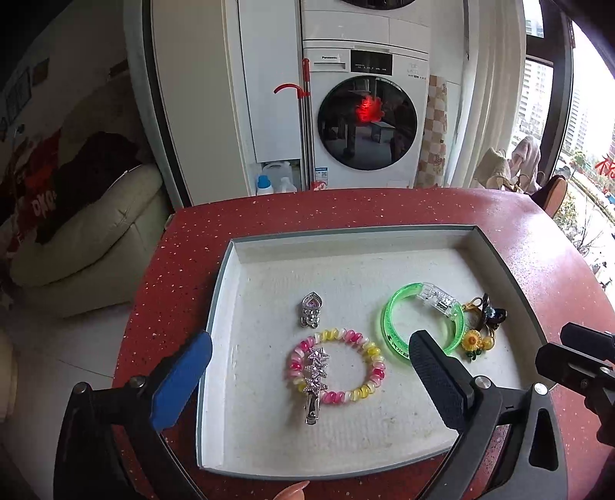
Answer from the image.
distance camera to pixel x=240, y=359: 17.9 centimetres
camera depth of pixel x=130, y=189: 60.0 centimetres
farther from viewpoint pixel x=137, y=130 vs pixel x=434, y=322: pixel x=137, y=130
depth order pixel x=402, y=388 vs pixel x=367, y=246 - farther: pixel x=367, y=246
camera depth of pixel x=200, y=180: 81.3 centimetres
